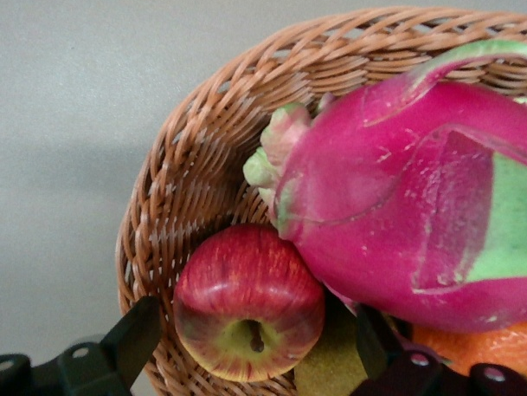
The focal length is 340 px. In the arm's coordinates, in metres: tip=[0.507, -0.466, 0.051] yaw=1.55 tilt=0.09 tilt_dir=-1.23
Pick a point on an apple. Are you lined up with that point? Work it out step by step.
Apple: at (248, 301)
Going straight down, the gripper lands at: (258, 318)
Offset right in the picture ~ 0.000 m
Offset up in the picture ~ 0.018 m
Picture right, in the arm's axes = (cos(yaw), sin(yaw)) = (cos(1.55), sin(1.55)) = (0.021, 1.000)
Picture up, in the arm's axes = (-sin(yaw), cos(yaw)) = (-1.000, 0.021)
Move = offset right * picture right + offset up * picture up = 0.000 * (0.021, 1.000) + 0.018 * (-1.000, 0.021) = (-0.018, 0.000) m
Target = tip + move = (0.507, -0.466) + (-0.018, 0.000) = (0.489, -0.466) m
Length of the move = sqrt((-0.018)**2 + 0.000**2) = 0.018 m
Lined up (within 0.02 m)? 0.018 < 0.02, so yes
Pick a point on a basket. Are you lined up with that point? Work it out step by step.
Basket: at (186, 179)
Going straight down, the gripper lands at: (258, 318)
Offset right in the picture ~ -0.034 m
Offset up in the picture ~ 0.068 m
Picture right, in the arm's axes = (cos(yaw), sin(yaw)) = (cos(1.55), sin(1.55)) = (0.021, 1.000)
Picture up, in the arm's axes = (-sin(yaw), cos(yaw)) = (-1.000, 0.021)
Move = offset right * picture right + offset up * picture up = -0.034 * (0.021, 1.000) + 0.068 * (-1.000, 0.021) = (-0.069, -0.033) m
Target = tip + move = (0.507, -0.466) + (-0.069, -0.033) = (0.438, -0.499) m
Length of the move = sqrt((-0.069)**2 + (-0.033)**2) = 0.076 m
Lined up (within 0.02 m)? 0.076 >= 0.02, so no
